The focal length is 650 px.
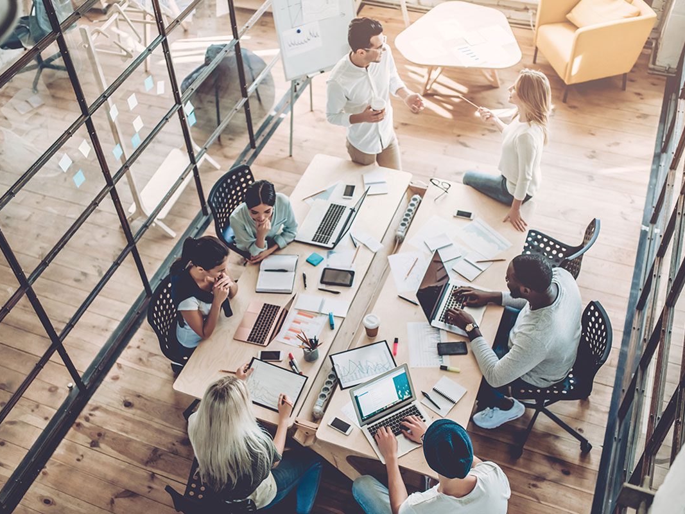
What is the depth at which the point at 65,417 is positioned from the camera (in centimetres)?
419

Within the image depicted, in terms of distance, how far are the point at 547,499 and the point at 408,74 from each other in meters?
4.59

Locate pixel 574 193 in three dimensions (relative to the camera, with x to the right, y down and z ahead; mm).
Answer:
(1979, -540, 5549)

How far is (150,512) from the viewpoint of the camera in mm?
3767

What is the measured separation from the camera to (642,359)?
12.4 feet

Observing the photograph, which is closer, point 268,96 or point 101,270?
point 101,270

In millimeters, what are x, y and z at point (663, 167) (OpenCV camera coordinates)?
(2774, -774, 5630)

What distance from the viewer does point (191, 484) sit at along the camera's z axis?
3.18m

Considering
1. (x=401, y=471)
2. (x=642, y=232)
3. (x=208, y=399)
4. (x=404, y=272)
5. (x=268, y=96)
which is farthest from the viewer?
(x=268, y=96)

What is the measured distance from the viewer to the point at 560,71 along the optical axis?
6333 millimetres

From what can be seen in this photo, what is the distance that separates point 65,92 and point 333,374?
2.19 meters

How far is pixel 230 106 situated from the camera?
18.4 feet

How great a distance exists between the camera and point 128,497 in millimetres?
3836

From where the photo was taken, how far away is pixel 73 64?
3571 millimetres

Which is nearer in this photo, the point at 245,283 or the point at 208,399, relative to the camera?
the point at 208,399

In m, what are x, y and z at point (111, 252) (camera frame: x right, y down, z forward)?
(-1.64, -0.03, 4.56)

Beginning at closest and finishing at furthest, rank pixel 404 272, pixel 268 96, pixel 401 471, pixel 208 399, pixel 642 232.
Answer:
pixel 208 399 < pixel 401 471 < pixel 404 272 < pixel 642 232 < pixel 268 96

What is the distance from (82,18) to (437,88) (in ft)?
12.7

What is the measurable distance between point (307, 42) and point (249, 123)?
95cm

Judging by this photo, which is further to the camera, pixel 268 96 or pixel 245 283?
pixel 268 96

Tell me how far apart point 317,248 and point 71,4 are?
6.50ft

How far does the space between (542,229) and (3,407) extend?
4.07 meters

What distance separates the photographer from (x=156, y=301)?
366 centimetres
